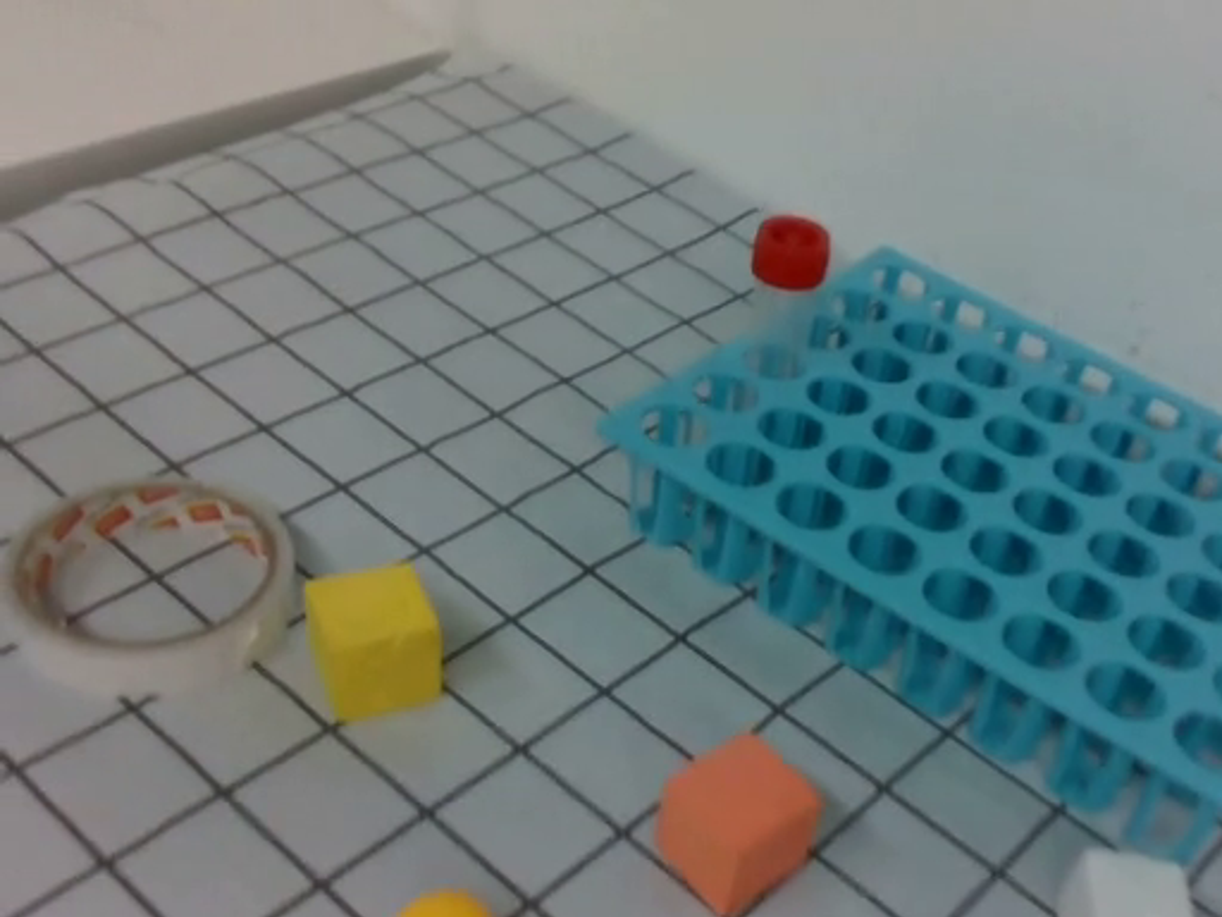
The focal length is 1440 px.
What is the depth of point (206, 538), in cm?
50.3
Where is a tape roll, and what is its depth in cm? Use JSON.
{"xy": [87, 662], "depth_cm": 45.3}
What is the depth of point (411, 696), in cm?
46.8
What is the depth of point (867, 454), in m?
0.529
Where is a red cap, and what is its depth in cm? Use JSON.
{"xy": [793, 249], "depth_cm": 58.0}
